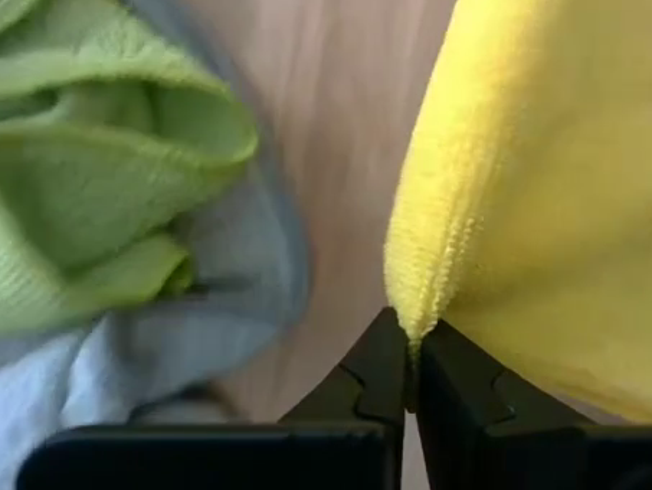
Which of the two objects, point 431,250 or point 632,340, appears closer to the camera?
point 431,250

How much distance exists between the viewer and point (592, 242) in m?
0.129

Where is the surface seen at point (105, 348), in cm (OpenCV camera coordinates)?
(-5.5, 2.6, 12.2)

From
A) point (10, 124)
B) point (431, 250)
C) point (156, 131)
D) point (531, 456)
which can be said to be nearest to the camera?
point (531, 456)

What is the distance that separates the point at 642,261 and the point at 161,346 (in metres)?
0.143

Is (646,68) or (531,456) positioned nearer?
(531,456)

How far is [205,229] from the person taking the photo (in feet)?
0.493

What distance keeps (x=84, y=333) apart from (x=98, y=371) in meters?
0.014

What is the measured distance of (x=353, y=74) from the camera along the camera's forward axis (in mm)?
148

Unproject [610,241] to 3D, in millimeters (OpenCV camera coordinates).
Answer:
(84, -1, 129)

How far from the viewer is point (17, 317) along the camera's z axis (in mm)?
126

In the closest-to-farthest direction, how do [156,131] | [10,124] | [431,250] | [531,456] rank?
[531,456], [431,250], [10,124], [156,131]

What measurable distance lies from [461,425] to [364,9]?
0.128 meters

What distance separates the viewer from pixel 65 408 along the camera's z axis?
122 millimetres

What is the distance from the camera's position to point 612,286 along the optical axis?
0.131 meters

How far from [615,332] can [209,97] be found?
13.8 centimetres

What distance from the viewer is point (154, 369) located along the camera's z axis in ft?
0.465

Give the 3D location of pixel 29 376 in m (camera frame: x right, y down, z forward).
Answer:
(-0.077, 0.034, 0.129)

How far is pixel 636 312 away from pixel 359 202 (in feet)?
0.297

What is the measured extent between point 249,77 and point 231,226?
50mm

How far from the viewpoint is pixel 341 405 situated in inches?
2.42

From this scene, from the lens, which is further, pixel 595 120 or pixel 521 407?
pixel 595 120

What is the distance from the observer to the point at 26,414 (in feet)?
0.411
